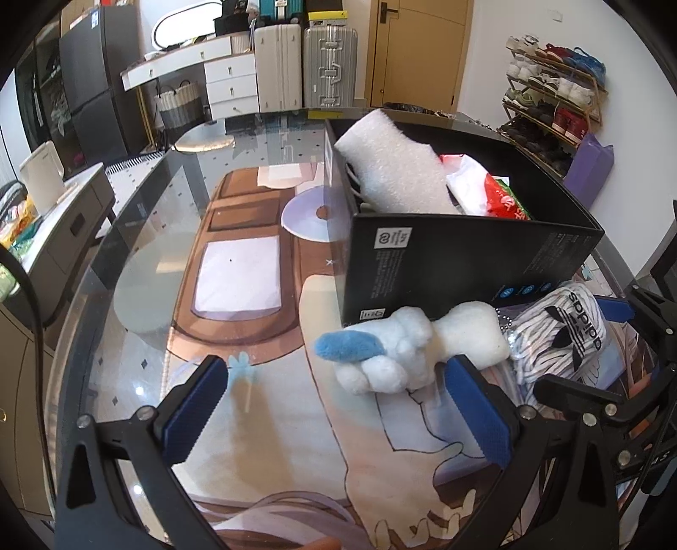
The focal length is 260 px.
How far into the scene is pixel (268, 305), counting from the camera? Round it. Don't use digits.

fifteen centimetres

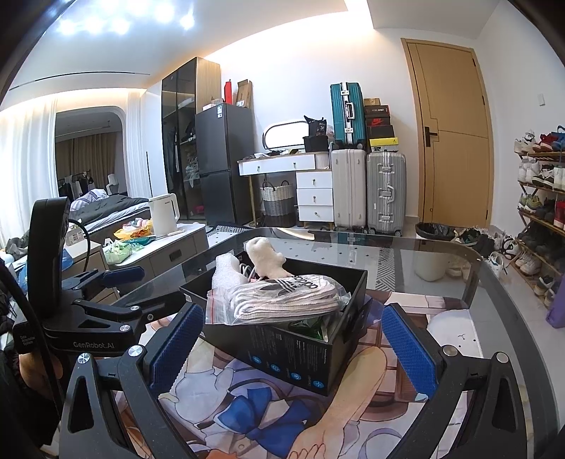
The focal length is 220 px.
How far into the scene is pixel (400, 162), counting from the camera? Round it. Don't use digits.

one hundred fifty-three centimetres

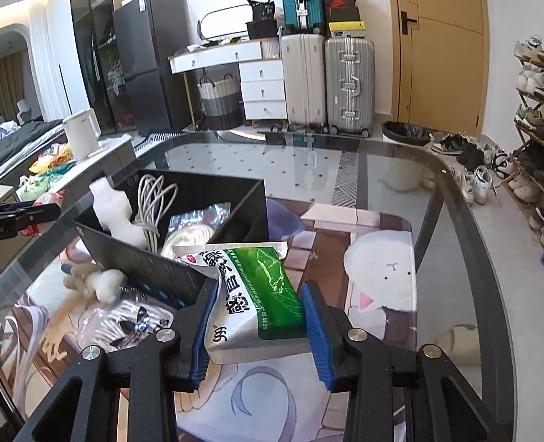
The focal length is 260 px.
How far into the scene is pixel (227, 336), counting from the camera? Round it. Don't use digits.

nine centimetres

